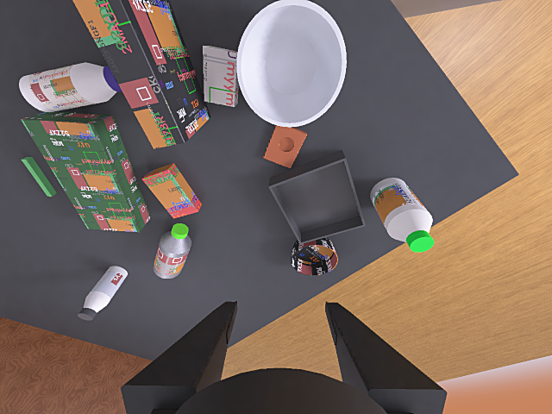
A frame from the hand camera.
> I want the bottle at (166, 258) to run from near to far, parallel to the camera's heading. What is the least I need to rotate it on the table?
23 degrees
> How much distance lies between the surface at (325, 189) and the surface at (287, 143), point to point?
10.9 cm
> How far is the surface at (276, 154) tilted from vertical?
90 degrees
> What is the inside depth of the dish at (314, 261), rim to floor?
3.3 cm
